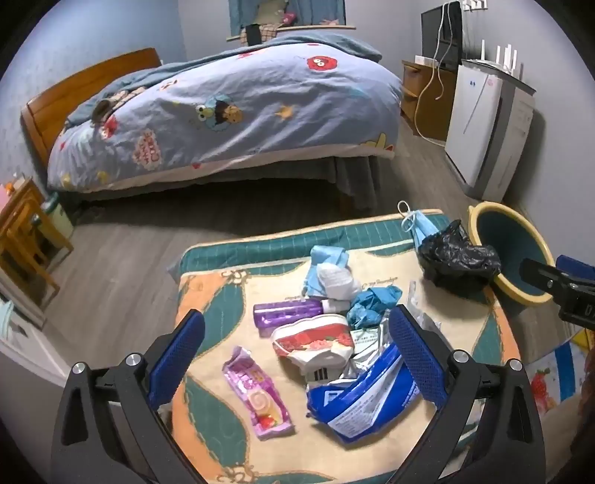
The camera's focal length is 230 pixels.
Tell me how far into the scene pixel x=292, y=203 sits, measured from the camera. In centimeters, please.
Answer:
83.3
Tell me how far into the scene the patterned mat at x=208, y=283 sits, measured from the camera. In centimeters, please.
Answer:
35.3
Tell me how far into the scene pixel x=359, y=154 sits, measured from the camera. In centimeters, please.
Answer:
49.8
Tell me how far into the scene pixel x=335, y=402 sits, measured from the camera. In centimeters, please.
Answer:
17.6
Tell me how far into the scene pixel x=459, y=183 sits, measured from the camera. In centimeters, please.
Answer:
86.9
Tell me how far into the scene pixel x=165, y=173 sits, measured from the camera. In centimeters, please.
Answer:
68.2
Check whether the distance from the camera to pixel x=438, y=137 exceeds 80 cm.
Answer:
yep
